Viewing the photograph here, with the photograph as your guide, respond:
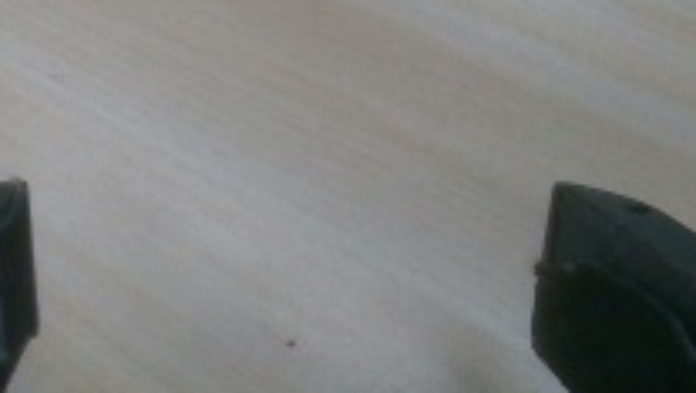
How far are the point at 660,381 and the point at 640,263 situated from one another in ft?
0.040

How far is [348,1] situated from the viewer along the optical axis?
0.523 ft

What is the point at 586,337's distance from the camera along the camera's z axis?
93mm

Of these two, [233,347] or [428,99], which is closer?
[233,347]

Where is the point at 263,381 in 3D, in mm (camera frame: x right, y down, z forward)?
(-14, 31, 123)

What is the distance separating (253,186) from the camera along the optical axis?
0.138m

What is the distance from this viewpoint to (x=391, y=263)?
0.134 meters

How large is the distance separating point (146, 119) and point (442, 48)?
6.3cm

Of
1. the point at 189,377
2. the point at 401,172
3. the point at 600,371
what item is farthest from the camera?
the point at 401,172

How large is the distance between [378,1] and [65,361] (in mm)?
98

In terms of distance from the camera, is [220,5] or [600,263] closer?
[600,263]

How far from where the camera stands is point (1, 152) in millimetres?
136

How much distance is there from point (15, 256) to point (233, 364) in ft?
0.163

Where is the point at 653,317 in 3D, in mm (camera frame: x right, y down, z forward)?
(31, 12, 82)

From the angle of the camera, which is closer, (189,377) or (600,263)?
(600,263)

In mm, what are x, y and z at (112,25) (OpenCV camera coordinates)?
(-51, -37, 152)

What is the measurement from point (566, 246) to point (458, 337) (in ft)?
0.123

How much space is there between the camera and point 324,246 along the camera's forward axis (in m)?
0.134

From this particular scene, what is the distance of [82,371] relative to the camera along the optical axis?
0.120m

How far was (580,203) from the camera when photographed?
9.5 centimetres

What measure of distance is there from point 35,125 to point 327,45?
6.3 cm

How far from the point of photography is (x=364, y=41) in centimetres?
15.5

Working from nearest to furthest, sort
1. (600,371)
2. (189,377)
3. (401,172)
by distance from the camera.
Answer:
(600,371) < (189,377) < (401,172)
